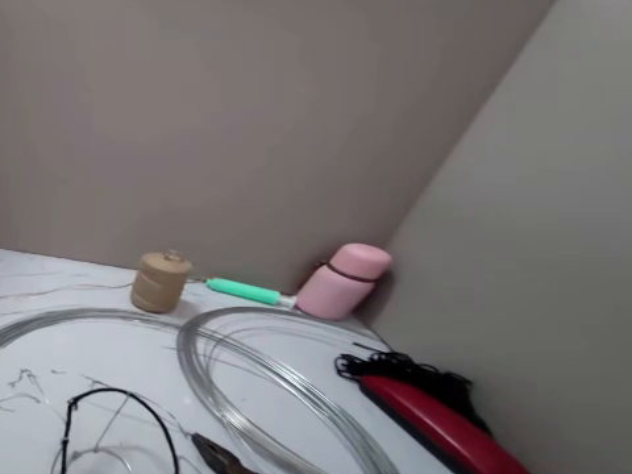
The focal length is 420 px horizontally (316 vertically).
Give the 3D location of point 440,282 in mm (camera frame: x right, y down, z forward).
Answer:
(142, 80, 766)

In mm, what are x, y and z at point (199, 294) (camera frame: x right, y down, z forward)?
(-167, 134, 764)

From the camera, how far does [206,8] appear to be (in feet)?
5.046

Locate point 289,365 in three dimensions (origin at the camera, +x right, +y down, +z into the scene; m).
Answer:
(-0.027, 0.225, 0.644)

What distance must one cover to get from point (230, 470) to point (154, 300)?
0.996 feet

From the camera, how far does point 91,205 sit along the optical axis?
3.541ft

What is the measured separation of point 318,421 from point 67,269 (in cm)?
44.8

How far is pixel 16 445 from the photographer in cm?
31.9

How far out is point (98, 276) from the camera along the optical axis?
27.26 inches

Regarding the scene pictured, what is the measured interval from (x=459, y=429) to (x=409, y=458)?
0.260 ft

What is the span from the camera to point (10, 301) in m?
0.512

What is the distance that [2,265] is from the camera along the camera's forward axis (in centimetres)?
60.7

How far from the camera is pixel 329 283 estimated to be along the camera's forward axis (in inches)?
32.10

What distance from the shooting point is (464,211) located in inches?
30.94

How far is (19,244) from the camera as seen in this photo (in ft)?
2.669
